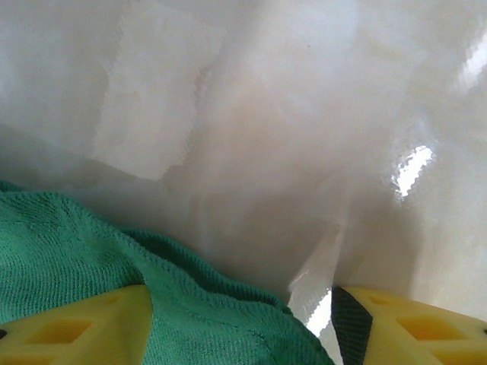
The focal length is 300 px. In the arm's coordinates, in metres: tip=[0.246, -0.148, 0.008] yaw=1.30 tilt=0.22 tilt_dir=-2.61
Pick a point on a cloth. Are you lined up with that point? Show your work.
Cloth: at (63, 255)
Spot straight below the gripper: (245, 298)
Gap right in the image ≈ -0.055 m
Gap up in the image ≈ 0.015 m
Image right, in the arm's axes = (cos(yaw), sin(yaw)) = (cos(1.30), sin(1.30)) = (0.267, 0.964)
Image up, in the arm's axes = (-sin(yaw), cos(yaw)) = (-0.964, 0.267)
Move = gap right · image right + gap up · image up = -0.055 · (0.267, 0.964) + 0.015 · (-0.964, 0.267) = (-0.029, -0.049) m
Target = tip + move = (0.246, -0.148) + (-0.029, -0.049) = (0.217, -0.197) m
Distance to move = √((-0.029)² + (-0.049)²) = 0.057 m
Lined up (within 0.02 m)? 0.057 ≥ 0.02, so no
